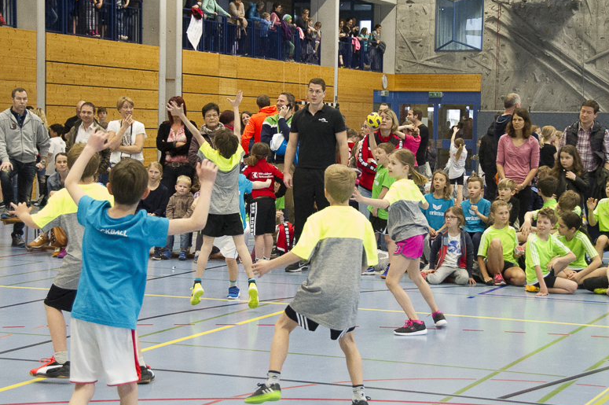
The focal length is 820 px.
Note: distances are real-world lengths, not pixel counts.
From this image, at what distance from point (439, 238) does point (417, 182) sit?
4.58ft

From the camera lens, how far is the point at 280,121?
10820 millimetres

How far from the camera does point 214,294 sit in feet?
27.1

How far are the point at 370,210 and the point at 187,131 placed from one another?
2.78 metres

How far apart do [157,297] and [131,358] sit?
14.6 feet

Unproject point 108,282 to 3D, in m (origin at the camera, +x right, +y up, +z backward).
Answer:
(-0.86, -0.35, -3.59)

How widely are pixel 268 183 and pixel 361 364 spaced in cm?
558

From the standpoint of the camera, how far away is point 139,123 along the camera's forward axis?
10806 mm

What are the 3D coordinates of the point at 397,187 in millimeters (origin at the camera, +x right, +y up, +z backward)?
(745, 120, -6573)

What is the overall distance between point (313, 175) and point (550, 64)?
19.8m

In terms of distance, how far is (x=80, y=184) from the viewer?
497 cm

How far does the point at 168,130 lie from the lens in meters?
10.9

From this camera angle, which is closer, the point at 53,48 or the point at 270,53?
the point at 53,48

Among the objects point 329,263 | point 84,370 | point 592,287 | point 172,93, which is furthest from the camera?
point 172,93

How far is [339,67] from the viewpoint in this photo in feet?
87.0

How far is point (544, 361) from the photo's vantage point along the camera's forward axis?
5.68m

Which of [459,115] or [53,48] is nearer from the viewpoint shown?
[53,48]

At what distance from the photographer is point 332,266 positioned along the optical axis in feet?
14.9

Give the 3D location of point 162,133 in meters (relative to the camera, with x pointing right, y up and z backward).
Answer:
(-1.91, 0.93, -10.99)

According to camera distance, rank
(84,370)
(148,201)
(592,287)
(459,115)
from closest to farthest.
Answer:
(84,370) → (592,287) → (148,201) → (459,115)

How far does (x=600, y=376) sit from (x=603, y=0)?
75.3 ft

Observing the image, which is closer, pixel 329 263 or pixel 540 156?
pixel 329 263

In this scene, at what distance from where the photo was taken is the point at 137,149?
1055cm
